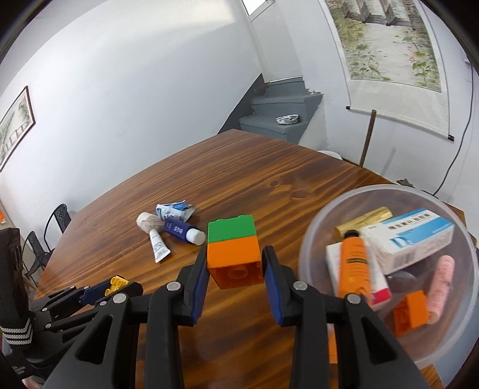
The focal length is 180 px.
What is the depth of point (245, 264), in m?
0.099
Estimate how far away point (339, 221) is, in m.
0.195
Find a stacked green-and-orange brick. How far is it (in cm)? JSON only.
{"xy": [233, 251], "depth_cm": 10.5}
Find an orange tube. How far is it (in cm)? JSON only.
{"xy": [353, 263], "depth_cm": 11.5}
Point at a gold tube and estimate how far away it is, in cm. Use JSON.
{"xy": [364, 220], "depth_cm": 17.5}
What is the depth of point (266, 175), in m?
0.373
